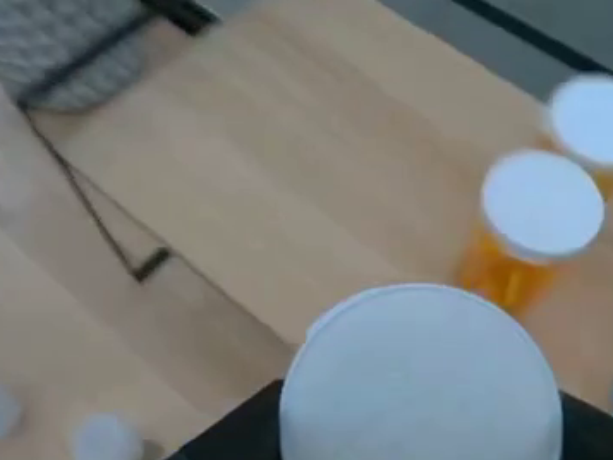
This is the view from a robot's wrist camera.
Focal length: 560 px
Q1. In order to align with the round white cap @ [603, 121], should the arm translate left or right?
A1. For the round white cap @ [603, 121], it's right.

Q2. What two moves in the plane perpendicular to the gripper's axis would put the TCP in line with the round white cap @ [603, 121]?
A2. Aligning the claw with the round white cap @ [603, 121] in gripper coordinates takes 3.4 inches right and 1.9 inches up.

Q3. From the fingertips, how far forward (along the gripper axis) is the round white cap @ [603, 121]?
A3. The round white cap @ [603, 121] is 5.5 inches ahead.

